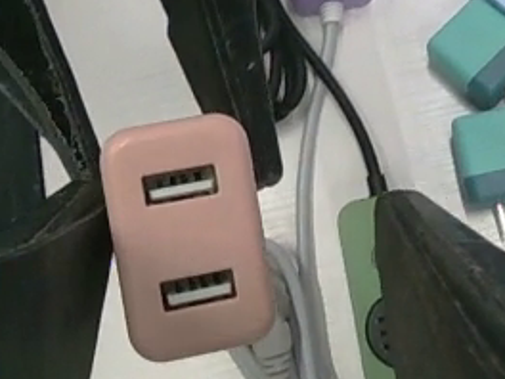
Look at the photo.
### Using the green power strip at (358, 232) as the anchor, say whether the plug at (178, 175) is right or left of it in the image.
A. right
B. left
B

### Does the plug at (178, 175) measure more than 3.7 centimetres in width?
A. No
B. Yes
A

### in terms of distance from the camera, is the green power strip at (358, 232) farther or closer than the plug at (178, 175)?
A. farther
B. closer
A

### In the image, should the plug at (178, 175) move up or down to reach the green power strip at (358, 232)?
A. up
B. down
B

